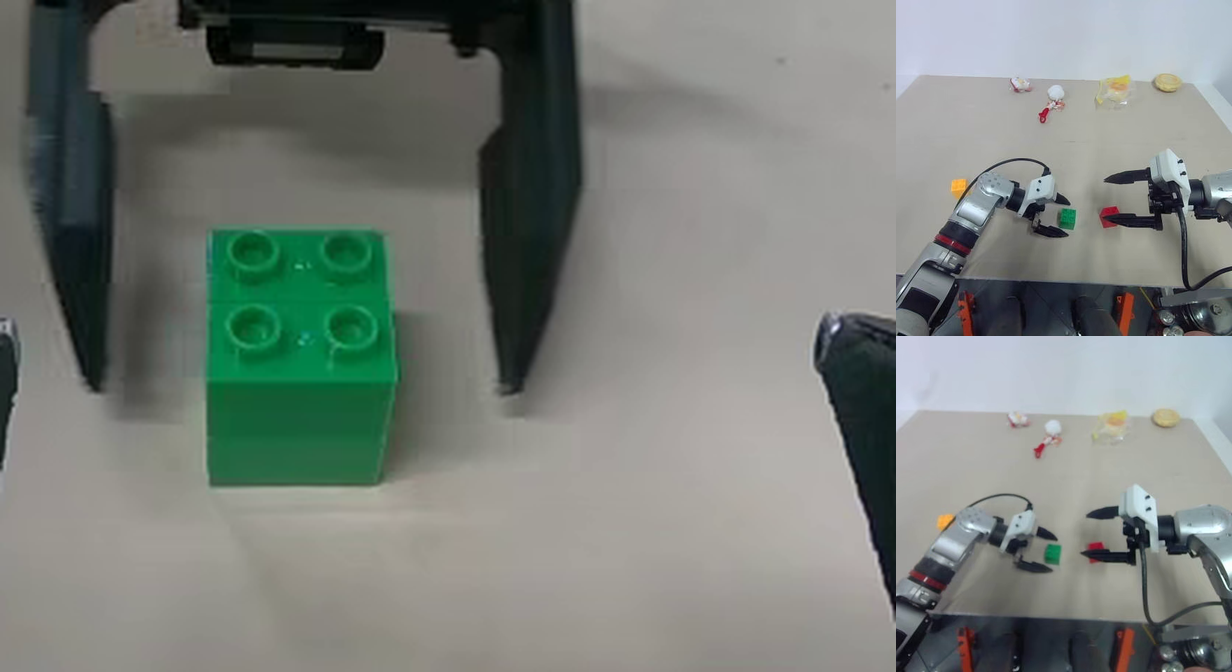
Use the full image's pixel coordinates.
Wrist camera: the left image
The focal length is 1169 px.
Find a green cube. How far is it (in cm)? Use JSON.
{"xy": [302, 351], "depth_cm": 18.6}
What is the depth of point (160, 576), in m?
0.195
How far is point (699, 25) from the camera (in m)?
0.288
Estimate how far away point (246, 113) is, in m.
0.257
